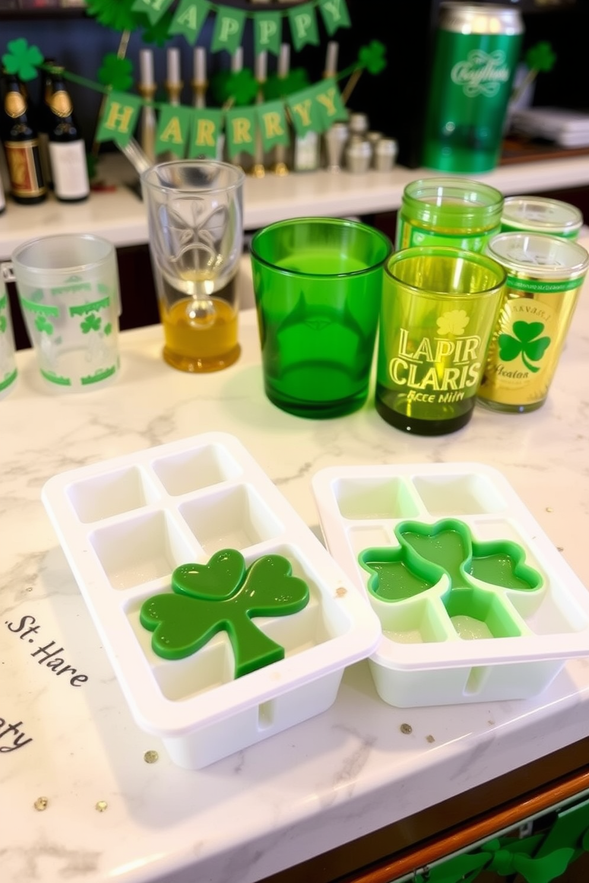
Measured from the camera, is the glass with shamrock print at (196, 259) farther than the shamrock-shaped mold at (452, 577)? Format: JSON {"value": true}
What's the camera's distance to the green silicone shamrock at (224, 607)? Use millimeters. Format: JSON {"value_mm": 537}
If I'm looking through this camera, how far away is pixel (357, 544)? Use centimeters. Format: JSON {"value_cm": 58.5}
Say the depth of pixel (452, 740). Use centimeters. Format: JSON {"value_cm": 53.0}
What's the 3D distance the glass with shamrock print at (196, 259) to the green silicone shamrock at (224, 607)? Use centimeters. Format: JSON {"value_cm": 31.1}
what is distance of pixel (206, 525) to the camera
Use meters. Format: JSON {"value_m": 0.611}
